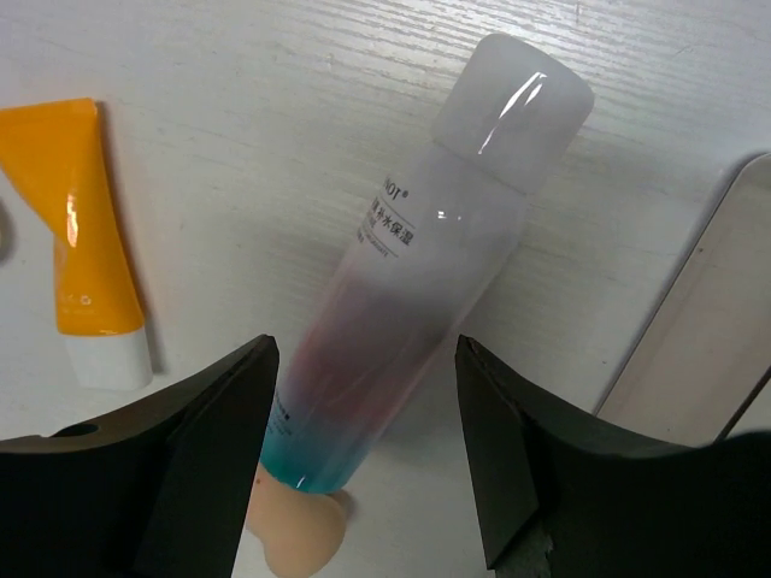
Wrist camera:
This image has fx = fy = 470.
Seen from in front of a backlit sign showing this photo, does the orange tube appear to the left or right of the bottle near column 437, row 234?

left

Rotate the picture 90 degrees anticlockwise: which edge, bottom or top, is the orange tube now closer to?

bottom

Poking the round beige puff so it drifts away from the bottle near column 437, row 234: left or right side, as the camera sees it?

right

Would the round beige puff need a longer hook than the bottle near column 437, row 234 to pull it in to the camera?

yes

